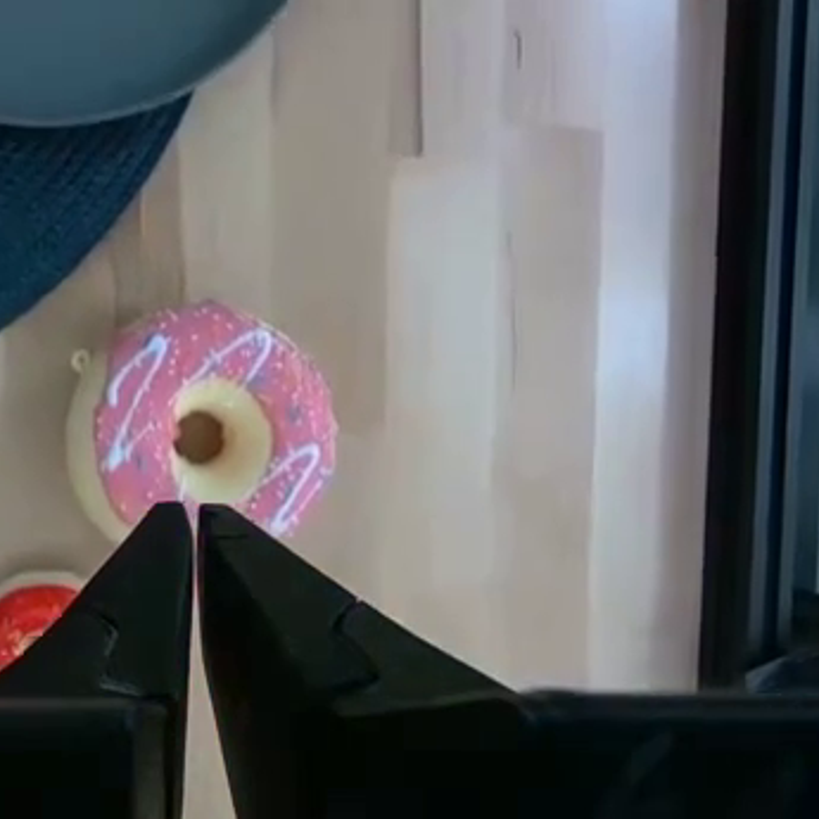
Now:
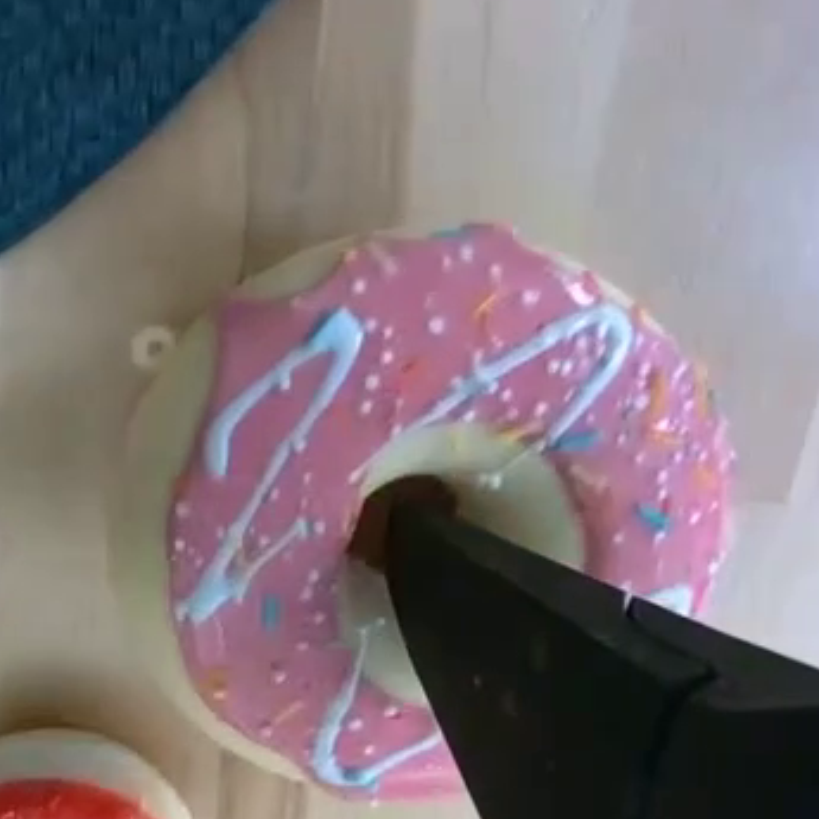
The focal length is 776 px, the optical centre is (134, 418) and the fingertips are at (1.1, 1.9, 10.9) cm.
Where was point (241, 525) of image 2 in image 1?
[125, 425]
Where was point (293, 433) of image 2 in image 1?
[143, 384]
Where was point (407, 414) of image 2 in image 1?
[188, 374]
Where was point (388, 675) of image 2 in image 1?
[197, 495]
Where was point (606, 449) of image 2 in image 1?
[269, 385]
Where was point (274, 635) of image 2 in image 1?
[144, 474]
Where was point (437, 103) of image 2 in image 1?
[193, 255]
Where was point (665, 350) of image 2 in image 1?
[287, 346]
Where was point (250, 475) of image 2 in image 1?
[127, 403]
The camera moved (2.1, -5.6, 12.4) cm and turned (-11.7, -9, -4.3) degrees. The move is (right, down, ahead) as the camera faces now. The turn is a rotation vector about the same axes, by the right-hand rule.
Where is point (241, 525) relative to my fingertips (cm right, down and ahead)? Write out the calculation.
In image 1: (125, 425)
Lens distortion: small
Corrected for the turn = (125, 425) rotated by (11.7, 9, 4.3) degrees = (255, 268)
Shift in y = 268 − 525 = -257 px
Pixels from centre = 268 − 418 = -150 px
Depth = (focal length × move down − pixels from centre × move ahead) ÷ shift = (776 × (-5.6) − (-150) × 12.4) ÷ (-257) = (-4345.6 − (-1860)) ÷ (-257) = -2485.6 ÷ (-257) = 9.7 cm
Right of the camera = (x − centre x) × depth ÷ focal length = (241 − 134) × 9.7 ÷ 776 = 1.3 cm
Down from the camera = (y − centre y) × depth ÷ focal length = (525 − 418) × 9.7 ÷ 776 = 1.3 cm
From the fingertips = (right, down, depth) − fingertips = (1.3, 1.3, 9.7) − (1.1, 1.9, 10.9) = (0.2, -0.6, -1.2) cm
Would the fingertips close on that exact spot? yes
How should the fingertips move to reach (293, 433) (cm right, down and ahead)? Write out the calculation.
In image 1: (143, 384)
Lens distortion: small
Corrected for the turn = (143, 384) rotated by (11.7, 9, 4.3) degrees = (277, 225)
Shift in y = 225 − 433 = -208 px
Pixels from centre = 225 − 418 = -193 px
Depth = (focal length × move down − pixels from centre × move ahead) ÷ shift = (776 × (-5.6) − (-193) × 12.4) ÷ (-208) = (-4345.6 − (-2393.2)) ÷ (-208) = -1952.4 ÷ (-208) = 9.4 cm
Right of the camera = (x − centre x) × depth ÷ focal length = (293 − 134) × 9.4 ÷ 776 = 1.9 cm
Down from the camera = (y − centre y) × depth ÷ focal length = (433 − 418) × 9.4 ÷ 776 = 0.2 cm
From the fingertips = (right, down, depth) − fingertips = (1.9, 0.2, 9.4) − (1.1, 1.9, 10.9) = (0.8, -1.7, -1.5) cm
Would the fingertips close on that exact spot? no
